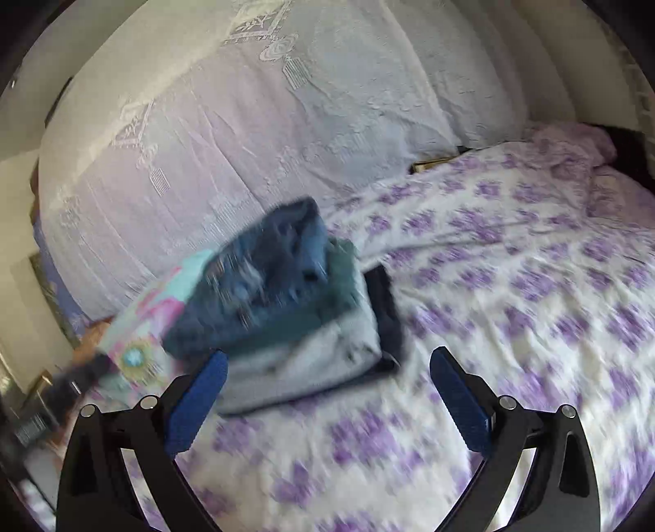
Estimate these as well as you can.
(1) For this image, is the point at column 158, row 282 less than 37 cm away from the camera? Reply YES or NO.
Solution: NO.
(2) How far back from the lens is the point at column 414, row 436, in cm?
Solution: Around 18.8 cm.
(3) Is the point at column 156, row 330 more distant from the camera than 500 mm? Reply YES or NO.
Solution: NO.
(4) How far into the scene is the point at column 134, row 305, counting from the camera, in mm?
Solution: Around 564 mm.
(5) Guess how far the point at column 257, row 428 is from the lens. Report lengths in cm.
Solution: Around 26.1 cm.
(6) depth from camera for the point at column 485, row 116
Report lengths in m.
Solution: Around 0.371 m.
